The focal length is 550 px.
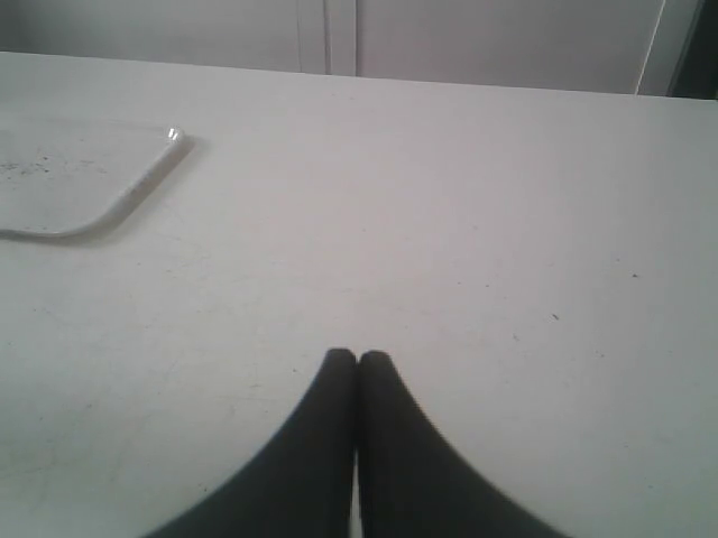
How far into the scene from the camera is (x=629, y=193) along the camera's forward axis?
18.69 inches

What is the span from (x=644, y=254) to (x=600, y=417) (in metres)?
0.161

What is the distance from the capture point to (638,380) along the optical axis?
31.5 centimetres

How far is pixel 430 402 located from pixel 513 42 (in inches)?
35.91

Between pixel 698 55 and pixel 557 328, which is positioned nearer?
pixel 557 328

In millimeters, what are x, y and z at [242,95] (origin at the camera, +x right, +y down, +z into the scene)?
(-135, -177, 654)

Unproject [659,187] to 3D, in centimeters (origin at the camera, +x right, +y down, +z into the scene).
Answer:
(26.0, -5.1, 48.1)

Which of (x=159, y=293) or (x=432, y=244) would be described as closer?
(x=159, y=293)

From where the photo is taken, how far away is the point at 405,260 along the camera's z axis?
15.85 inches

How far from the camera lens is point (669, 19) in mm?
965

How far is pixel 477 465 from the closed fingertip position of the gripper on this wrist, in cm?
18.0

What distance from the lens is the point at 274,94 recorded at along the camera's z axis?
657 millimetres

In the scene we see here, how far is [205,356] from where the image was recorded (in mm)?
330

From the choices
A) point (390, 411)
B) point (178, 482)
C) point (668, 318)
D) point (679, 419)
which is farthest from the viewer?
point (668, 318)

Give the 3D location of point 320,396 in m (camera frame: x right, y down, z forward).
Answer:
(-0.006, 0.026, 0.094)

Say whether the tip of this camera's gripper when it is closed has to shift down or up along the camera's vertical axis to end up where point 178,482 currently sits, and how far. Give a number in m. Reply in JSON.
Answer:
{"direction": "down", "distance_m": 0.081}

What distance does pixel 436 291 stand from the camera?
0.375 metres

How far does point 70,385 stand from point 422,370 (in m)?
0.199

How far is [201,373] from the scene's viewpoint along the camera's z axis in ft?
1.051

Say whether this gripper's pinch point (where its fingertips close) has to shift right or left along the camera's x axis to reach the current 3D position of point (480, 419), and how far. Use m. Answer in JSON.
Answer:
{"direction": "right", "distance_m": 0.066}

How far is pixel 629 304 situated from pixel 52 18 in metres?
1.331

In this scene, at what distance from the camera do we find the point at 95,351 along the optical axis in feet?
1.096

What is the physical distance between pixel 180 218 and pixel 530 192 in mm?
295

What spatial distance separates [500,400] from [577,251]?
0.157m

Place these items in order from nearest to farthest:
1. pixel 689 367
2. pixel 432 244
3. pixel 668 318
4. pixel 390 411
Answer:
1. pixel 390 411
2. pixel 689 367
3. pixel 668 318
4. pixel 432 244

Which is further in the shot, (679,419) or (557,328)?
(557,328)

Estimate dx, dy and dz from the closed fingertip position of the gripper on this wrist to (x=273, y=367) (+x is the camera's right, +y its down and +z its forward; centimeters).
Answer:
(-4.9, 3.9, 20.4)
